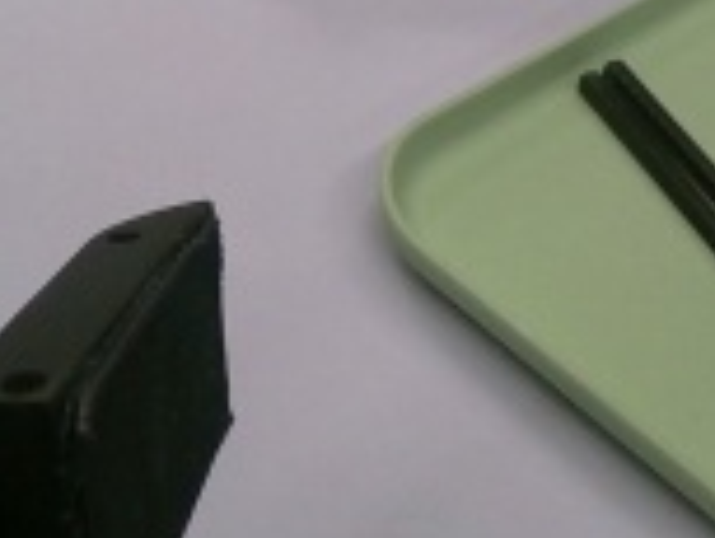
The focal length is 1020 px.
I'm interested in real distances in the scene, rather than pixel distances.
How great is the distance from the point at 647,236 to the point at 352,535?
110 mm

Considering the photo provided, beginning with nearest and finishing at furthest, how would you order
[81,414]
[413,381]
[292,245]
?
1. [81,414]
2. [413,381]
3. [292,245]

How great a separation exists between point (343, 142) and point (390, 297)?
5.5 cm

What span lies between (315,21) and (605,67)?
90 mm

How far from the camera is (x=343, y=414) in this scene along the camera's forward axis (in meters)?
0.220

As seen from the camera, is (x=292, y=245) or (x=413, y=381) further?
(x=292, y=245)

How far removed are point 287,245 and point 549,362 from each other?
0.072 meters

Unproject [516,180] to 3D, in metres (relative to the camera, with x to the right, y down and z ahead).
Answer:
(0.042, -0.023, 0.264)

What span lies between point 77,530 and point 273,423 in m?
0.145

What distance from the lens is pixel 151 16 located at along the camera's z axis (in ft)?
1.021

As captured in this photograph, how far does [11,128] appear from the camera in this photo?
274mm

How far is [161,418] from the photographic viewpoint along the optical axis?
86 mm

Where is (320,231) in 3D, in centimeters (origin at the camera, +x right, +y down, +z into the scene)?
(-0.9, -0.9, 25.5)

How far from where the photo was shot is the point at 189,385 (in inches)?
3.65

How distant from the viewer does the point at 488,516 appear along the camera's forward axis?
0.204m

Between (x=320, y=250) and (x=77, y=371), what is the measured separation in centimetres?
17.8

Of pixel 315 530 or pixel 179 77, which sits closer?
pixel 315 530

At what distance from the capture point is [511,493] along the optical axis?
208mm

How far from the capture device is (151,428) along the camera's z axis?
0.084 metres

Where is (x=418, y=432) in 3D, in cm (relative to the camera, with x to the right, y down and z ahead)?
(1.3, 3.5, 21.7)

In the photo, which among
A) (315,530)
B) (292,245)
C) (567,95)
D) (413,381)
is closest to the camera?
(315,530)

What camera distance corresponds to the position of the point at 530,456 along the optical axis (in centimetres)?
21.4

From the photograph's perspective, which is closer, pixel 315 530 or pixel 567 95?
pixel 315 530
